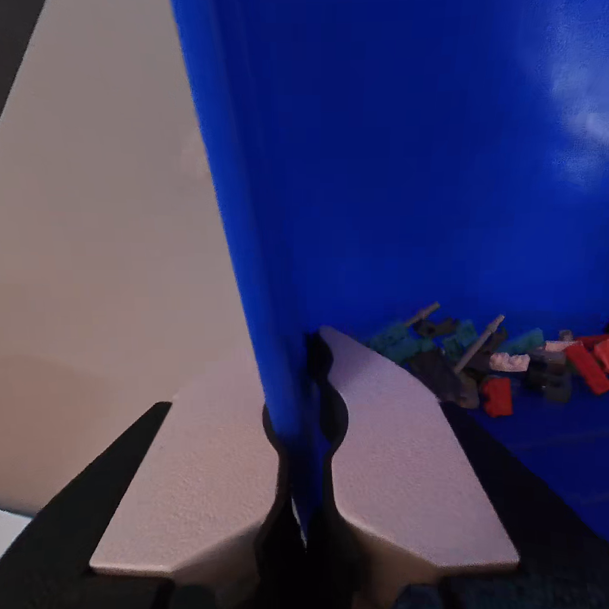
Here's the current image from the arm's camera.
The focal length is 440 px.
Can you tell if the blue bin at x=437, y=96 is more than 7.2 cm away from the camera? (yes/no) Yes.
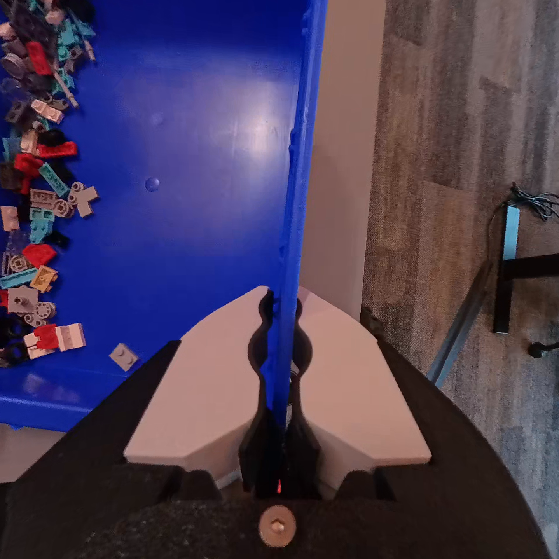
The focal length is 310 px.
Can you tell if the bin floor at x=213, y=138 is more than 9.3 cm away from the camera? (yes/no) Yes.
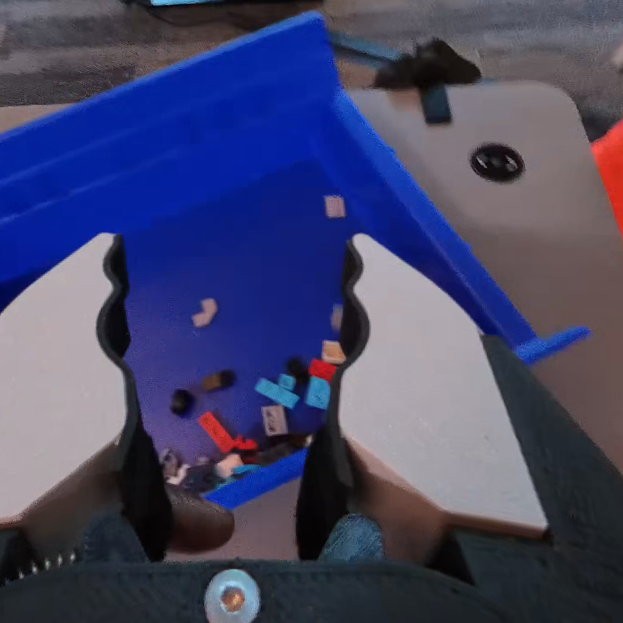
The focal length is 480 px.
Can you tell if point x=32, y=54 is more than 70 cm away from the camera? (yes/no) Yes.
